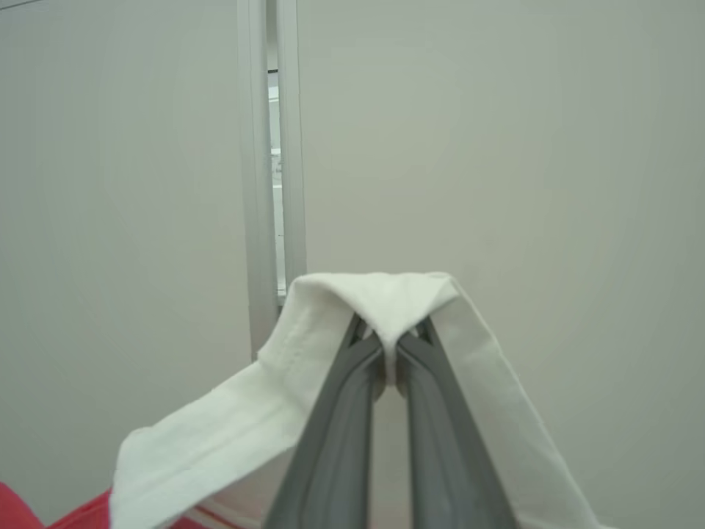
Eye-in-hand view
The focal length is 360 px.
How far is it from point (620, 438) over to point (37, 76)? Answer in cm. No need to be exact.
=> 100 cm
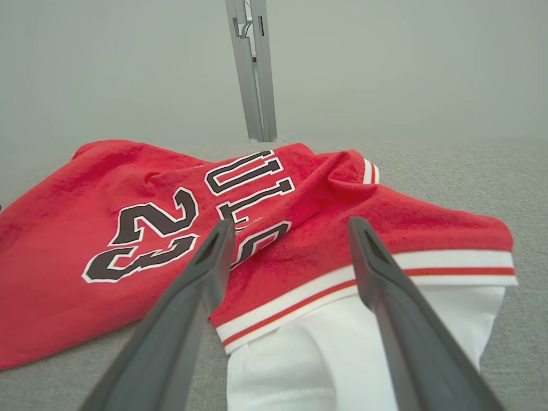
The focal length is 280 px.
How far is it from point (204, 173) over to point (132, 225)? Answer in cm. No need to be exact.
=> 8 cm
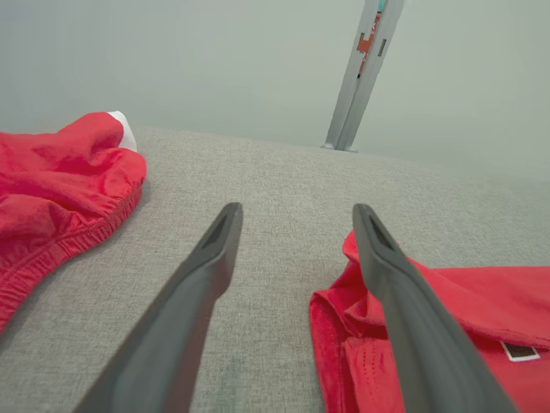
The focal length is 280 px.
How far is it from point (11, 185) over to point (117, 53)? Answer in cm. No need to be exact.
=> 52 cm
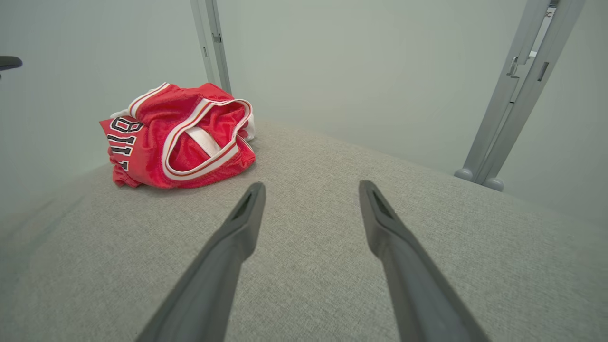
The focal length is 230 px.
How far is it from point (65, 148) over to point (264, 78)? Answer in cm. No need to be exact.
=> 66 cm
